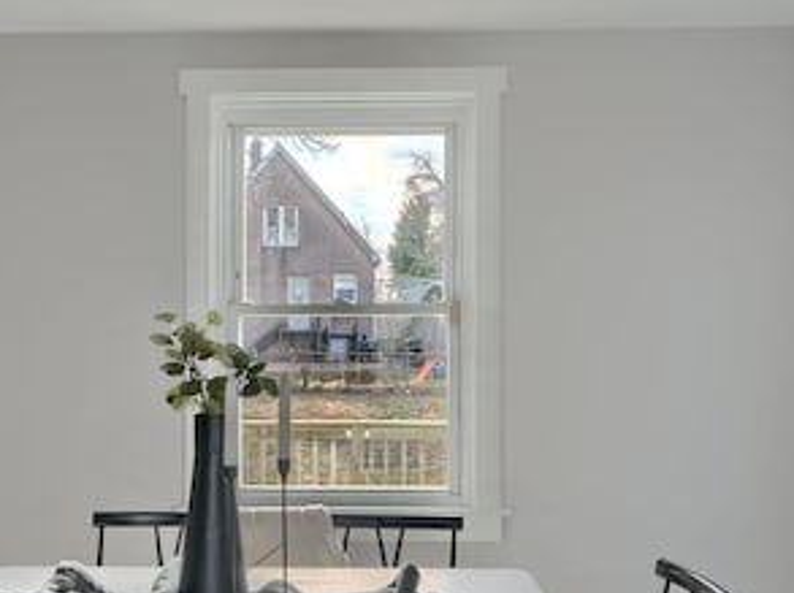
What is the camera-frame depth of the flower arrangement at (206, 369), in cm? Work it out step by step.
Edges: (160, 372), (274, 372)
Real span across the line of sight ≈ 21.9 cm
Apparent span = 274 - 160 = 114 px
Focal length ≈ 1000 px
Distance = focal length · real span / apparent span = 1000 · 21.9 / 114 = 192.1 cm
